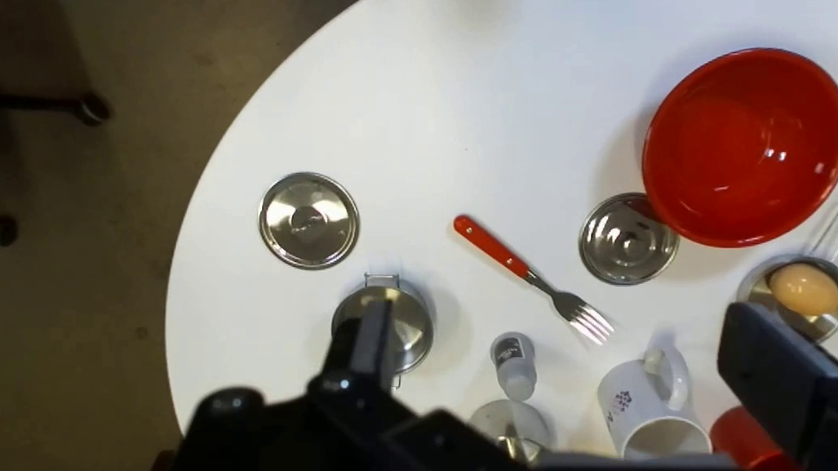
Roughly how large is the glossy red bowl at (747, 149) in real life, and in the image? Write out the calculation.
Actual size ≈ 15.7 cm
Edges: (688, 75), (804, 220)
Size in pixels = sqrt((804 - 688)^2 + (220 - 75)^2) = 186 px
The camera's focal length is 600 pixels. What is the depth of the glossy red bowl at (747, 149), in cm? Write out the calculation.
Depth = focal length * actual size / size in pixels = 600 * 15.7 / 186 = 50.6 cm
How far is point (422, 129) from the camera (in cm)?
55.5
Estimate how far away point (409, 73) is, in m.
0.54
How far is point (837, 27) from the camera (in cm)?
50.4
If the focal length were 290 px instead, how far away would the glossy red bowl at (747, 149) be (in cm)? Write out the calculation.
Depth = focal length * actual size / size in pixels = 290 * 15.7 / 186 = 24.5 cm
